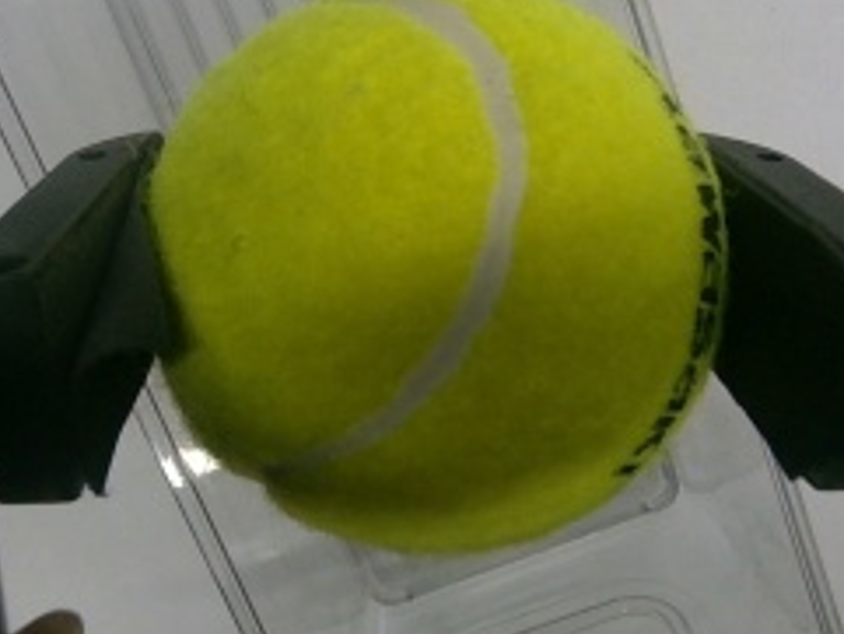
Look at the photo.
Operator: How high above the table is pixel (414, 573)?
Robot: 0 centimeters.
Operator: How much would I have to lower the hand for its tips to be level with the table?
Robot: 9 centimeters.
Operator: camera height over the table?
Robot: 19 centimeters.
